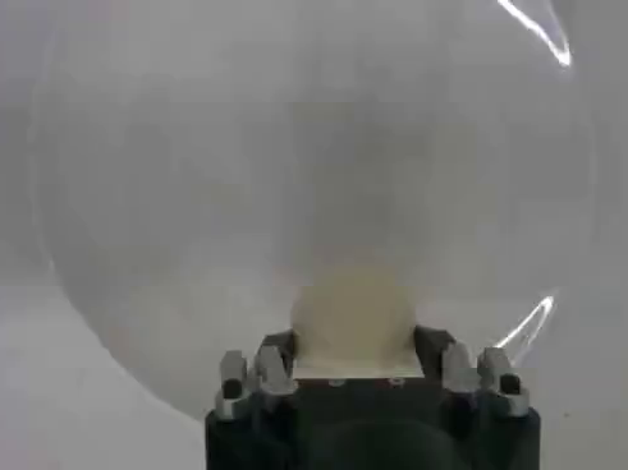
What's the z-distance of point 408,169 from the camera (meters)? 0.250
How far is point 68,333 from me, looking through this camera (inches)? 9.2
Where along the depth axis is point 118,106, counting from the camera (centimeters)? 21.9
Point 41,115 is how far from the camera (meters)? 0.219
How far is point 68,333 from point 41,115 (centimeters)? 11.6
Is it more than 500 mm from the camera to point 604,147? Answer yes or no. no
